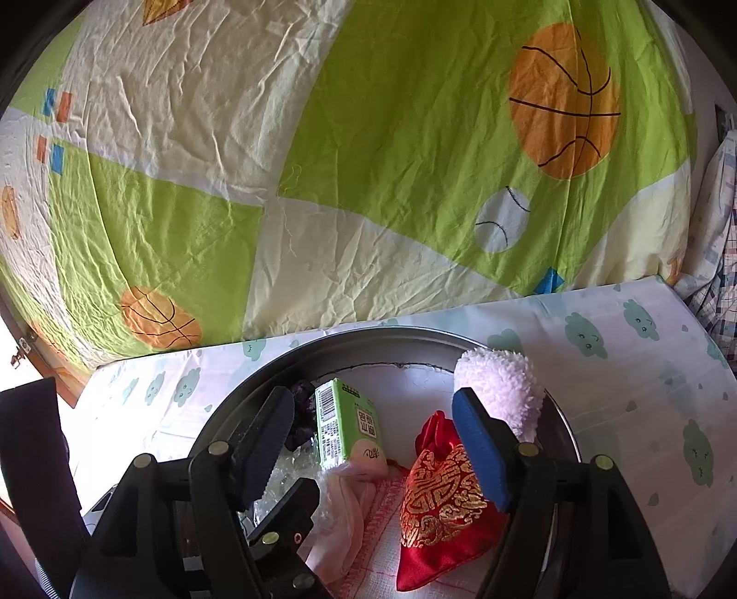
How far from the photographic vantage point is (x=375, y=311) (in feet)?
1.119

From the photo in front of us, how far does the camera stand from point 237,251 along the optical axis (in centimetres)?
26.6

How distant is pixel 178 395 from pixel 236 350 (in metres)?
0.117

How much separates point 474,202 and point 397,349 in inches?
6.10

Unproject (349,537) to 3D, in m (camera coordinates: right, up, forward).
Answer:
(-0.014, -0.135, 0.135)

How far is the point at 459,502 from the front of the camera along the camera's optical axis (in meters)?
0.106

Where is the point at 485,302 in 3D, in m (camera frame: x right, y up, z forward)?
(0.128, 0.016, 0.302)

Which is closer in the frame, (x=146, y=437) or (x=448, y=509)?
(x=448, y=509)

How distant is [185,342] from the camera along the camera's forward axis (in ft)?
1.230

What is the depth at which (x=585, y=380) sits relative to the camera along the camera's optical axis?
7.85 inches

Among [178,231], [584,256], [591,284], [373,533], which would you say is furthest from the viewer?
[591,284]

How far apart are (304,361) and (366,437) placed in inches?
3.71

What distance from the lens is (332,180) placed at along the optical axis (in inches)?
9.03

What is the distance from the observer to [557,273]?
28.1 centimetres

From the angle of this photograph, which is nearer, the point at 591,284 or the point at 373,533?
the point at 373,533

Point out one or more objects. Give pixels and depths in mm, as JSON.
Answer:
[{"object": "round tin", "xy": [258, 383], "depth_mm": 225}, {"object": "red pouch", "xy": [438, 502], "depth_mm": 110}, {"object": "green tissue pack", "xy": [350, 424], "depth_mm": 181}]

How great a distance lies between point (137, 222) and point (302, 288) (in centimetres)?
21.4

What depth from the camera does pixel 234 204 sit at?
224mm
